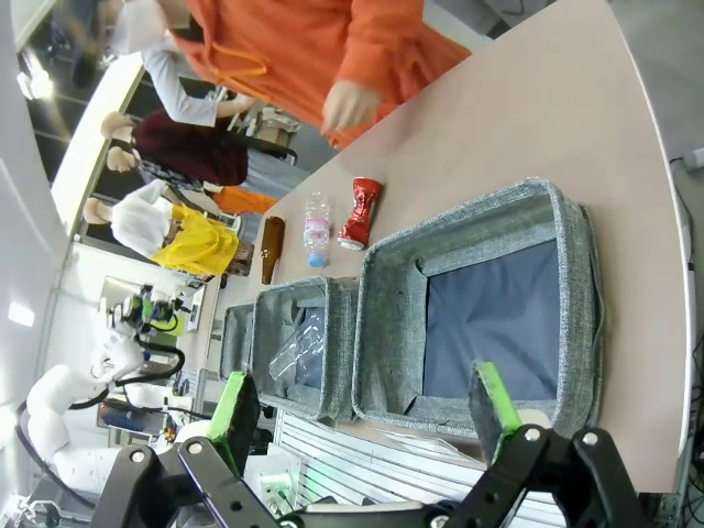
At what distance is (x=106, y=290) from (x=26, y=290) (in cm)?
134.7

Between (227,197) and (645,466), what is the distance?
11.921 feet

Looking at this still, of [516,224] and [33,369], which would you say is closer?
[516,224]

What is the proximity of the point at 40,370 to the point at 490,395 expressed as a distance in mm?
5270

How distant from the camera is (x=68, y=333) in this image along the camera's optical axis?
160.24 inches

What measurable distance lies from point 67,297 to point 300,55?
502.1 centimetres

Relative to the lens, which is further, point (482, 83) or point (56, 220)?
point (56, 220)

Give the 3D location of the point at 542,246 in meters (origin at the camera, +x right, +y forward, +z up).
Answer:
(0.202, 0.391, 0.027)

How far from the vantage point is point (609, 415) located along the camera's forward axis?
0.933ft

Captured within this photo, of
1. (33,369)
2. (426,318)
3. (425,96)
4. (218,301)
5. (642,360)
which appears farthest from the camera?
(33,369)

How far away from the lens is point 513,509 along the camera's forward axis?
76 millimetres

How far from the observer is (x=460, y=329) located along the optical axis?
1.531 feet

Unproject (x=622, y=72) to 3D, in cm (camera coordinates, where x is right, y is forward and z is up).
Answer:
(29.9, 33.1, 22.2)

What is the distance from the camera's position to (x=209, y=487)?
3.18 inches

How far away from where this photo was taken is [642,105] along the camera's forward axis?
1.008 feet

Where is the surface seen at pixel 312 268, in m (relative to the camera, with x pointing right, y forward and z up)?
(-0.088, 0.877, 0.007)

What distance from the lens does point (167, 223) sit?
8.447 ft

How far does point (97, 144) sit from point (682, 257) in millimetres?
5348

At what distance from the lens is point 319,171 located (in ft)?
3.217

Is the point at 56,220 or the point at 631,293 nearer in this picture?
the point at 631,293

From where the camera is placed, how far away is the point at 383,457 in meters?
0.734

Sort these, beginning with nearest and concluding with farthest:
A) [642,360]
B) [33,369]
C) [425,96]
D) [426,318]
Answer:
[642,360] → [426,318] → [425,96] → [33,369]

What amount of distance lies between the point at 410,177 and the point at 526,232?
0.904ft
